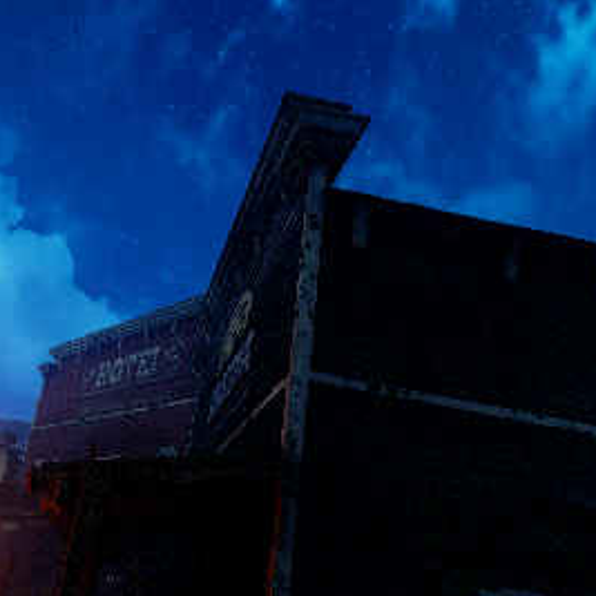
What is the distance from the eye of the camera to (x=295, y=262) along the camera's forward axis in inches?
333

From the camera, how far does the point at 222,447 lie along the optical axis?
1145 centimetres

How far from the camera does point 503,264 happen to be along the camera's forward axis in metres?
8.55

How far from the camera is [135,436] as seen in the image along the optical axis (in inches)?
1060

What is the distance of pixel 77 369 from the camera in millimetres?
32490

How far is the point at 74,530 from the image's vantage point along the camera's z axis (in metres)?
6.23

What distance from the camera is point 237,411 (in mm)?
10748

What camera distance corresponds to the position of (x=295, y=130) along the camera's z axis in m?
8.36
